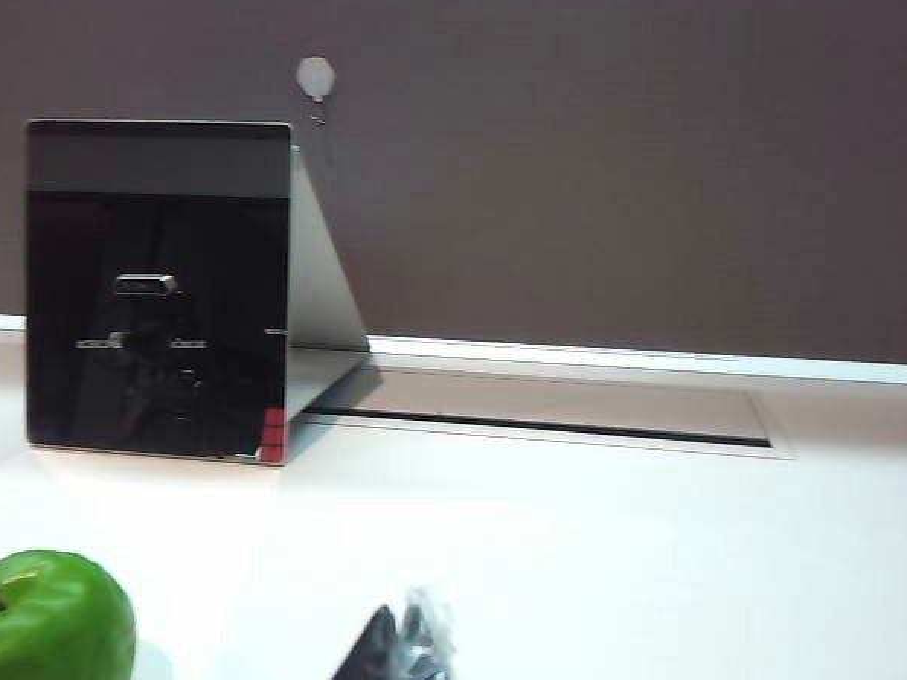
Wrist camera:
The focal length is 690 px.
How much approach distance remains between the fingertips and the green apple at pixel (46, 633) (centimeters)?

Something like 9.3 centimeters.

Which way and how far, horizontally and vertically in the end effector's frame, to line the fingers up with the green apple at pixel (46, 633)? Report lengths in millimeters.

The gripper should go 144 millimeters left and 135 millimeters down.

